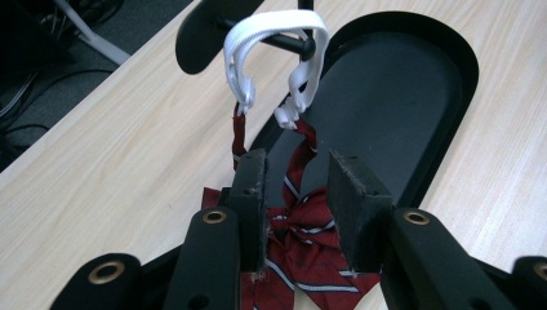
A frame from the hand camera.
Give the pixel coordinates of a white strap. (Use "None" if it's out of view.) [271, 30]
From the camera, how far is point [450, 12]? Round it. Approximately 35 centimetres.
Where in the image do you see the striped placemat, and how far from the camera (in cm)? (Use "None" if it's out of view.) None
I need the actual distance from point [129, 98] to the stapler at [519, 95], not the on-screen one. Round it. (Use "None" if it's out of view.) None
